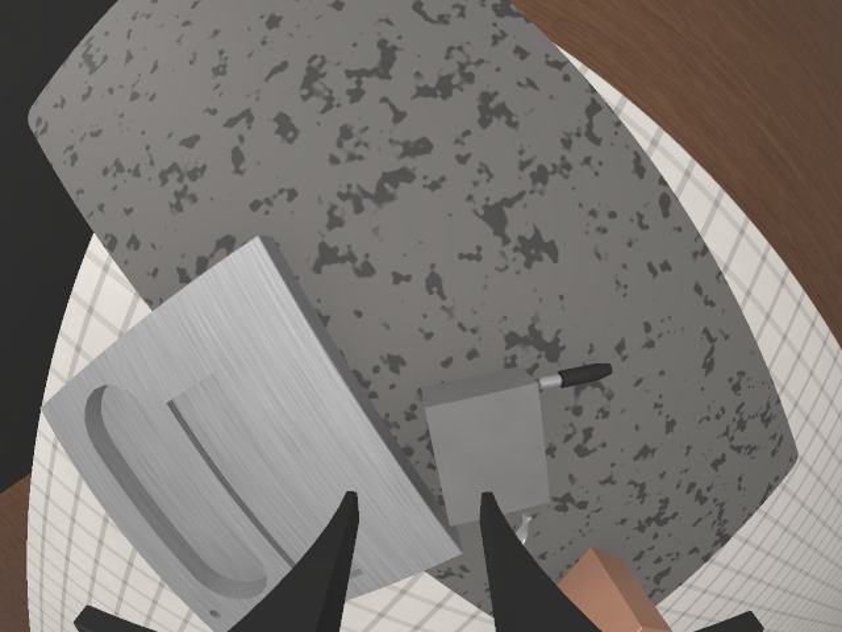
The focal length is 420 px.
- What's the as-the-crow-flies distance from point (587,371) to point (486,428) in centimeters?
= 5.9
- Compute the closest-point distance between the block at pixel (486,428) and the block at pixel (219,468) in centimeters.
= 0.4
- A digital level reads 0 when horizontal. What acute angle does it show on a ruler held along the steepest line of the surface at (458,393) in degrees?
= 90
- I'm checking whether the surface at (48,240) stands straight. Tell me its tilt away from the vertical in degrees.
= 0
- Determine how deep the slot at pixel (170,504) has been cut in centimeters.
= 1.6
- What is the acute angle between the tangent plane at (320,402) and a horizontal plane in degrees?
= 0
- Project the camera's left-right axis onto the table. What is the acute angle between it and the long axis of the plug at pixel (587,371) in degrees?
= 8
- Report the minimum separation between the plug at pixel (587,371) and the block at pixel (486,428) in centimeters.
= 0.7
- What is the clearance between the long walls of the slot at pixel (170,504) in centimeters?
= 5.0
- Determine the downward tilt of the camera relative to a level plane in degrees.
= 81
